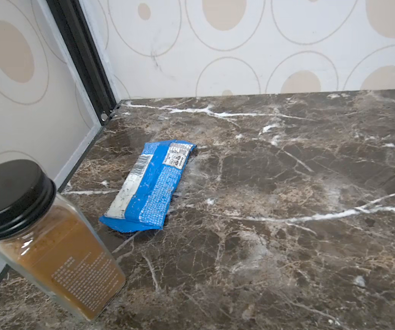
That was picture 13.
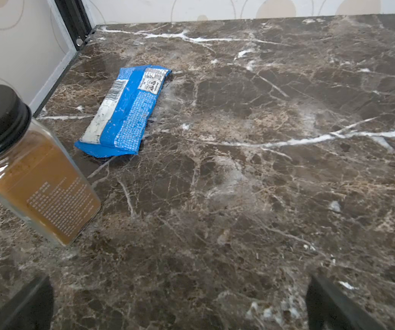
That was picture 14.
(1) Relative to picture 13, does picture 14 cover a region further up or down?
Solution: down
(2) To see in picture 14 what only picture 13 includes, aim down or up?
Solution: up
